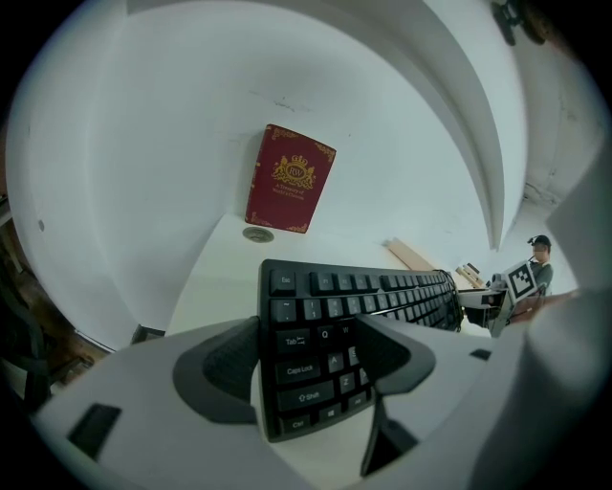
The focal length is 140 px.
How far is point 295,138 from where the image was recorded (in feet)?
0.83

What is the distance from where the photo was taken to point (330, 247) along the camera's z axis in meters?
0.36

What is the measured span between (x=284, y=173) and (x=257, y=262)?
0.20m

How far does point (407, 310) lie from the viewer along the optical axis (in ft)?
0.41

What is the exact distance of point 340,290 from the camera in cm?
11.0

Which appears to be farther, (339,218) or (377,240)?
(377,240)

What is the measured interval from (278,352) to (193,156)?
0.39 m

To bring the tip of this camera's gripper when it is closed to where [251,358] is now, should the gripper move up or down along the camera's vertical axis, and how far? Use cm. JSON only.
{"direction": "down", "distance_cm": 2.6}

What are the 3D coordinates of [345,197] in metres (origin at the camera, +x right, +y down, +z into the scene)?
(0.118, -0.140, 0.402)

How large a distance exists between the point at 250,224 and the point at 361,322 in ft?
1.00

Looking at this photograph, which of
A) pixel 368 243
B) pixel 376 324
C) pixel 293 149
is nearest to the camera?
pixel 376 324

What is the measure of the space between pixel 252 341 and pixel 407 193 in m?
0.61

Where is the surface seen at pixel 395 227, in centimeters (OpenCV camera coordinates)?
(35.8, -7.2, 51.7)

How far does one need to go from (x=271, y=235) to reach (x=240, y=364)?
0.26 metres

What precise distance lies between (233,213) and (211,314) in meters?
0.27

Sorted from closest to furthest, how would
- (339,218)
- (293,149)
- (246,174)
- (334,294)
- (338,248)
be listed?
(334,294)
(293,149)
(246,174)
(338,248)
(339,218)

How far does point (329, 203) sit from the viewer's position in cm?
39.8

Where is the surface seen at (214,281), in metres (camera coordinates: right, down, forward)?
(-0.115, 0.047, 0.163)

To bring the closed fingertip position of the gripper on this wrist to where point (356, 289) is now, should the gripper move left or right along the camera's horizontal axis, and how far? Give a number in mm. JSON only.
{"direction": "right", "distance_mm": 34}

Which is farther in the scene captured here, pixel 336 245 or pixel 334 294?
pixel 336 245

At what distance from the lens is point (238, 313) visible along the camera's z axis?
14.2cm

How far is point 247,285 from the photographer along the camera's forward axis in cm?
18.0

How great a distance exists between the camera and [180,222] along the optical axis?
29.8 centimetres

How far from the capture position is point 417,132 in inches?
12.98

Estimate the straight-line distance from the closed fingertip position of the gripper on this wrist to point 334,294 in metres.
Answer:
0.02

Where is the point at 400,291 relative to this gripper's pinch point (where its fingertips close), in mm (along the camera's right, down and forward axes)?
(91, -5, 21)

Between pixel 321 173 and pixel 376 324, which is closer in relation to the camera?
pixel 376 324
